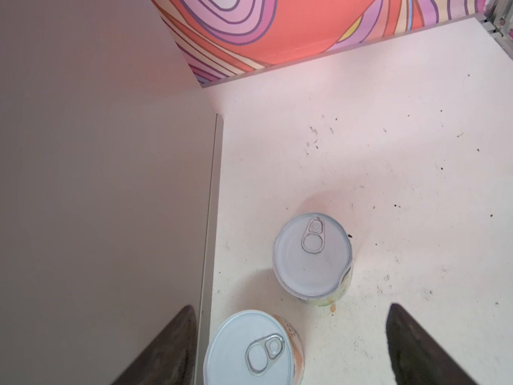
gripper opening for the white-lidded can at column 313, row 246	7.3 centimeters
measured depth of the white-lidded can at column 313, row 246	24.0 centimeters
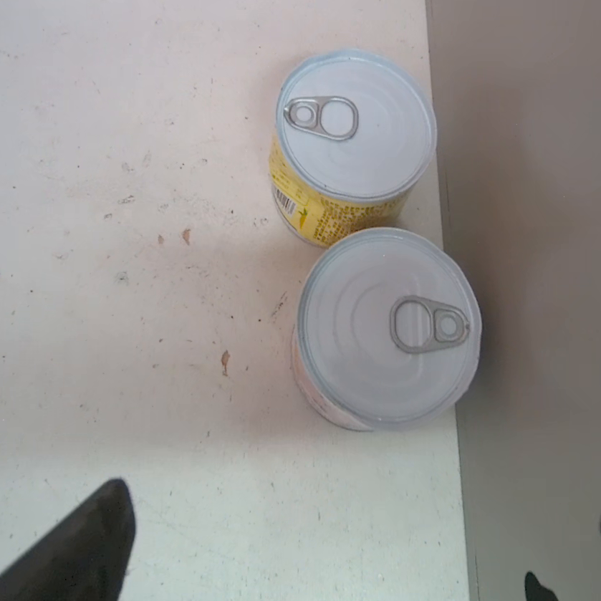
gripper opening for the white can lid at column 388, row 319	7.4 centimeters
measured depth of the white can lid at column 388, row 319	19.2 centimeters
